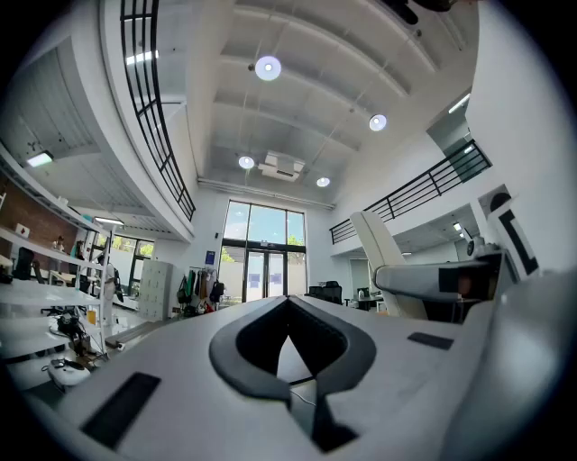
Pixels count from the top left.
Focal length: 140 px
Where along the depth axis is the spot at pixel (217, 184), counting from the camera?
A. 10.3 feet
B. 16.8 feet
B. 16.8 feet
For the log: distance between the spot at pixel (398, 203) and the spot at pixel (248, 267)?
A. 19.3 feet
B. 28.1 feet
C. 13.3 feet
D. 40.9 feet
A. 19.3 feet
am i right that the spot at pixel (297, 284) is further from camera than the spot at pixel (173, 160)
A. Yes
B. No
A. Yes
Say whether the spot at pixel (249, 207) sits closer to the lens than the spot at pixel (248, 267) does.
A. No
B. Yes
A. No
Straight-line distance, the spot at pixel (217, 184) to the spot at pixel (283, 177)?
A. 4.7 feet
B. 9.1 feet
B. 9.1 feet
